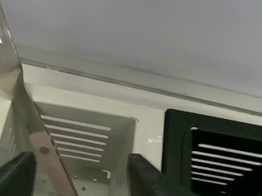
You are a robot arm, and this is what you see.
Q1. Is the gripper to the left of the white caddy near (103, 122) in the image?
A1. Yes.

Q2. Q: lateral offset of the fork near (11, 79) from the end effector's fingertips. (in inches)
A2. It comes to 1.5in to the left.

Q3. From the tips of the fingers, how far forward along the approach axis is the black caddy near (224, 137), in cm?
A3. The black caddy near (224, 137) is 3.3cm ahead.

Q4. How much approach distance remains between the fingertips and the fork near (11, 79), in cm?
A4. 4.6cm forward.

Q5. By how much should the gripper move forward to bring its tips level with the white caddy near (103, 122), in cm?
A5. Still 4.1cm.

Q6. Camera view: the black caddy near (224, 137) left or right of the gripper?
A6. Right.

